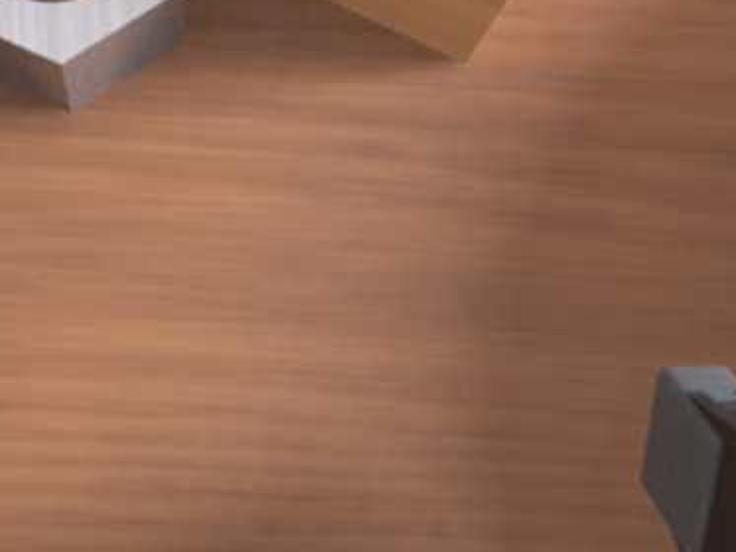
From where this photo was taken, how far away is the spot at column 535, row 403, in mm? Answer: ~180 mm.
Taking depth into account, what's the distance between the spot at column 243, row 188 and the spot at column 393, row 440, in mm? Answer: ~45 mm.
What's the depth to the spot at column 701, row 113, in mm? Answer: ~196 mm.
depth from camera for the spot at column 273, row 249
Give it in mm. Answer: ~178 mm.
